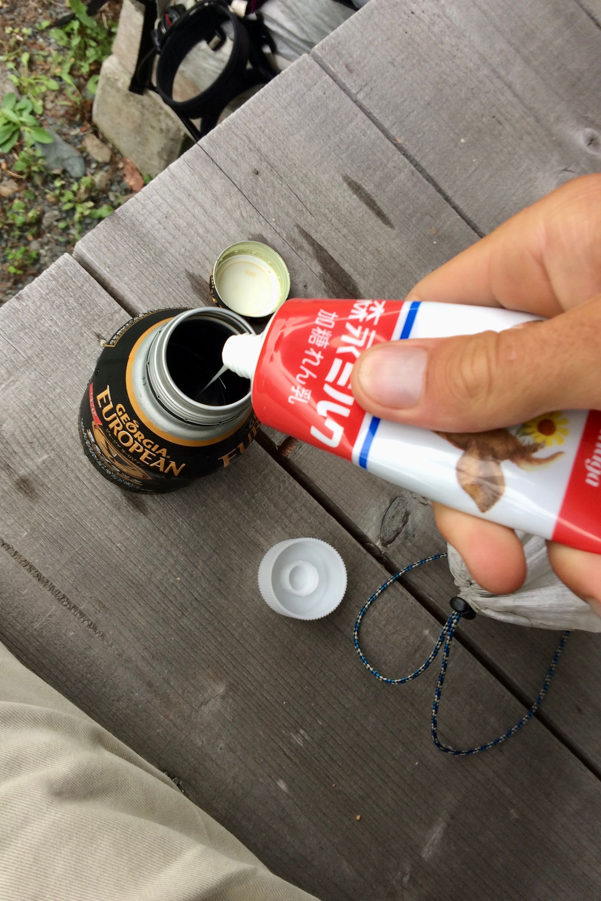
Please tell me whether the gold bottle cap near <250, 279> or the silver can neck near <167, 380> is farther from the camera. Answer in a sentence.
Answer:
Of the two, the gold bottle cap near <250, 279> and the silver can neck near <167, 380>, the farther is the gold bottle cap.
what is distance of the white plastic cap near <303, 578> to the camera
[centimetres] Answer in a sentence.
Answer:
From where the picture was taken, the white plastic cap near <303, 578> is about 32.4 cm away.
For this photo, is the coffee can near <166, 401> or the blue and white cord near <445, 647> closer to the camera? Answer in a sentence.
Answer:
When the coffee can near <166, 401> and the blue and white cord near <445, 647> are compared by distance to the camera, the closer is the coffee can.
How far into the scene is pixel <458, 484>, counting from the camera? [centimetres] Answer in a sentence.
Answer:
The camera is separated from pixel <458, 484> by 22.5 cm.
How far off is pixel <327, 489> from whoever took this picture? [centimetres] Answer in a sentence.
Answer:
From the lens, pixel <327, 489> is about 32.5 cm away.
